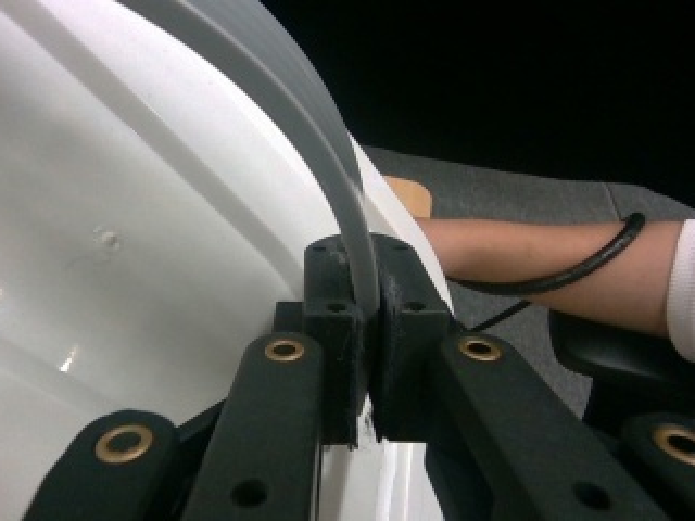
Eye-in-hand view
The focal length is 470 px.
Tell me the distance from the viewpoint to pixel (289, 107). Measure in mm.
Looks like 69 mm.
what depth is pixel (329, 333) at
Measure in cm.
Estimated at 8.1 cm.
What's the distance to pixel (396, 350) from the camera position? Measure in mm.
Around 82 mm.
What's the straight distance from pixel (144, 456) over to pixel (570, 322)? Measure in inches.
Straight line: 16.0 in.
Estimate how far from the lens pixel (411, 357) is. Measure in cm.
The camera is 8.3 cm from pixel (411, 357).
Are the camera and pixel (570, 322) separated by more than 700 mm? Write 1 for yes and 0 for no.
0
